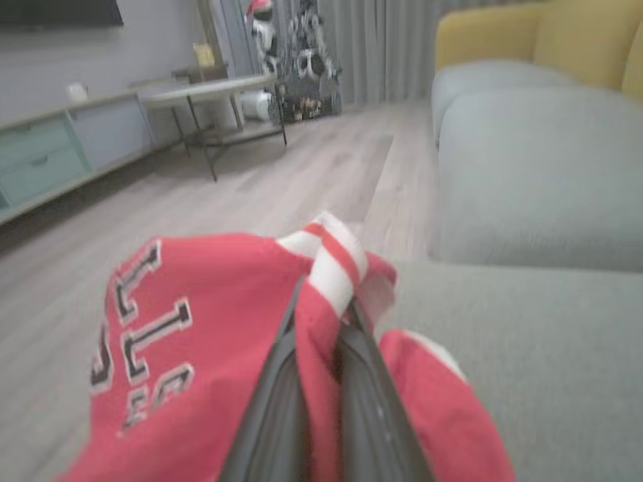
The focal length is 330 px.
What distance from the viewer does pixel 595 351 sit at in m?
0.221

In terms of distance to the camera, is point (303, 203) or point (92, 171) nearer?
point (303, 203)

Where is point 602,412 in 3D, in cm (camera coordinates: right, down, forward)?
(16.8, 10.2, 18.3)

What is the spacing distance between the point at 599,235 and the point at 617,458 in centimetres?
34.7

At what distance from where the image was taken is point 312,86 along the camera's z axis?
3.088m

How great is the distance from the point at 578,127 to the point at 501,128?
153mm

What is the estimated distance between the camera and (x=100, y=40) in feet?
6.982

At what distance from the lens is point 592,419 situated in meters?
0.181

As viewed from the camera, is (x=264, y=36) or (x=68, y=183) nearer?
(x=68, y=183)

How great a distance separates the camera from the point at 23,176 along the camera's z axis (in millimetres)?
1450

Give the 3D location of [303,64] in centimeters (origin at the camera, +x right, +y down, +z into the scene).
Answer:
(-16.3, -162.6, 306.4)

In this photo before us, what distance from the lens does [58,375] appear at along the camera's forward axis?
762 millimetres

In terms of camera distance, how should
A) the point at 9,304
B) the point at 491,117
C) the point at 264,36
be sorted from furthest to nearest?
the point at 264,36 > the point at 9,304 > the point at 491,117

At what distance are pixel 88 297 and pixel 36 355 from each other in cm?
23.9

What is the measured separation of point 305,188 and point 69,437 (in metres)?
1.262

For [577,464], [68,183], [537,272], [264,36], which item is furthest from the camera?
[264,36]

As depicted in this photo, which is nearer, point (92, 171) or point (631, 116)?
point (631, 116)

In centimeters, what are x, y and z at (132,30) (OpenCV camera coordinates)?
(-136.6, -153.0, 237.0)

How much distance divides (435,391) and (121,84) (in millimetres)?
2849

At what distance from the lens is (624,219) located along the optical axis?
0.416 meters

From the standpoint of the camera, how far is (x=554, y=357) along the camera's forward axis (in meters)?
0.222

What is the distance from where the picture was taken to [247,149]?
241.9 cm

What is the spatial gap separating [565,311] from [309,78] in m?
3.233
